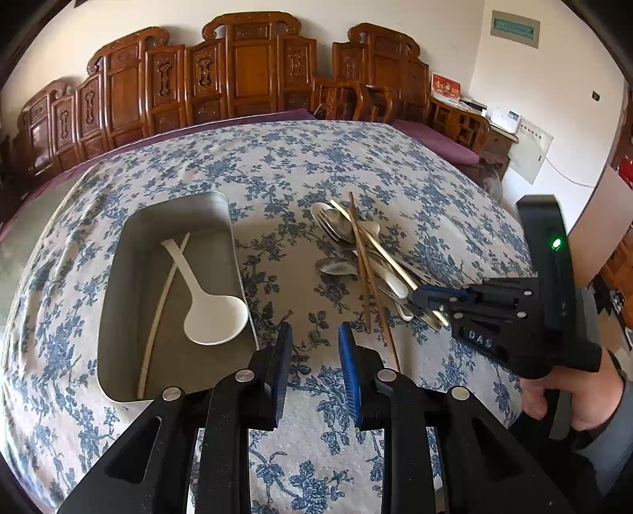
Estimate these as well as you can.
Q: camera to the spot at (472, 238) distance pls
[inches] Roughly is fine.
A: Around 13in.
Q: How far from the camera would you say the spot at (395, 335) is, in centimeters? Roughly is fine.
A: Around 21cm.
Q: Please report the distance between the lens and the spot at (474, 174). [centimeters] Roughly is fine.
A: Around 105cm.
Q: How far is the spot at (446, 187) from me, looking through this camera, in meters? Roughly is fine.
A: Around 0.42m.
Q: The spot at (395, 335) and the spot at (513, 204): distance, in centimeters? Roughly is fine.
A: Around 187cm.
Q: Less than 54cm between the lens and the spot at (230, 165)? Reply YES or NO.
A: YES.
